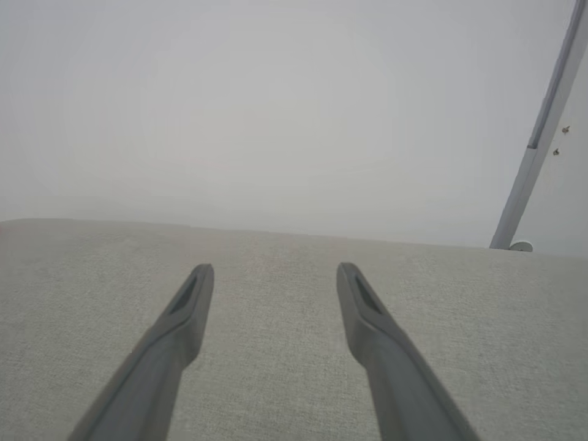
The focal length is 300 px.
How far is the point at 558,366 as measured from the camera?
10.02 inches

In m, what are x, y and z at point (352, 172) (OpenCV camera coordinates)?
(0.103, -0.085, 0.552)

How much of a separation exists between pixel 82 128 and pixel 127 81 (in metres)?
0.14

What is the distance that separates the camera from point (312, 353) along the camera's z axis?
10.07 inches

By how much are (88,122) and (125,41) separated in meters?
0.17

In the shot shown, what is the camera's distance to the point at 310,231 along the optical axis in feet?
2.00

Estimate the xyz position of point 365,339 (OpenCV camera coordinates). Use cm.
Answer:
(1.9, 3.1, 8.2)

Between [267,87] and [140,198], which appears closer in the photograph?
[267,87]

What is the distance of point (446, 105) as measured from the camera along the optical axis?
1.612 ft

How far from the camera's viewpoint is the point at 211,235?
1.437 ft

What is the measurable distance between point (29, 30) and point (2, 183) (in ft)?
1.19

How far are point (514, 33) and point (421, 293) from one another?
401 mm

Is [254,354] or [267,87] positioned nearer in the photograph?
[254,354]

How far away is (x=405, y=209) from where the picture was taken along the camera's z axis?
1.884 ft

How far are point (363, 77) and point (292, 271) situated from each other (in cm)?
32.9

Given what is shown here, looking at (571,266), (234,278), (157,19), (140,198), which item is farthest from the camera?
(140,198)

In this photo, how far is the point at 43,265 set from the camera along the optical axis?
0.37 metres

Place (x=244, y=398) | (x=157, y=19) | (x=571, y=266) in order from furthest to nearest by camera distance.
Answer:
(x=157, y=19) → (x=571, y=266) → (x=244, y=398)

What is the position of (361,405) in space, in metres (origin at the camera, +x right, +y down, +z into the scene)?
(0.048, 0.133, 0.222)

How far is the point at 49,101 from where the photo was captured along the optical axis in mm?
539

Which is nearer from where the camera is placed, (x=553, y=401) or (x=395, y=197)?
(x=553, y=401)

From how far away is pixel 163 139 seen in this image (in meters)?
0.56

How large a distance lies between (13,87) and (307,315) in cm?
70.4
